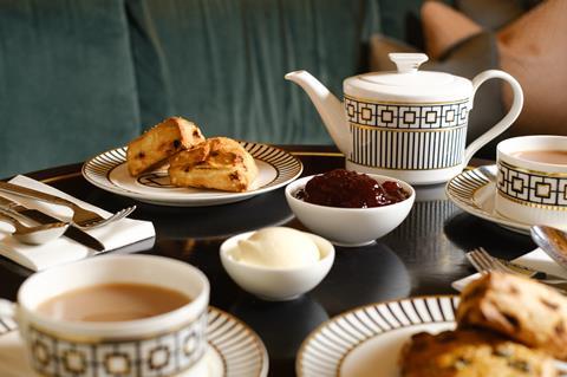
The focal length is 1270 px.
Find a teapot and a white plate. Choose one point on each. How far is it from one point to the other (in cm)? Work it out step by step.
Teapot: pixel (405, 119), depth ~ 123.4 cm
White plate: pixel (178, 196), depth ~ 116.5 cm
Gap across the image ~ 22.8 cm
Depth gap = 123.4 - 116.5 = 6.9 cm
Straight-line distance = sqrt(gap across the image**2 + depth gap**2) = sqrt(22.8**2 + 6.9**2) = 23.8 cm
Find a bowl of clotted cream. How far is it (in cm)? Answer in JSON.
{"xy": [277, 261], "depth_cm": 96.9}
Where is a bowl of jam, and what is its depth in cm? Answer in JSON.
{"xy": [350, 205], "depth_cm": 106.6}
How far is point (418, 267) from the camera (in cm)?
105.4
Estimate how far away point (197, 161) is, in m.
1.208
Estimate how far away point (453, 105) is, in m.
1.239
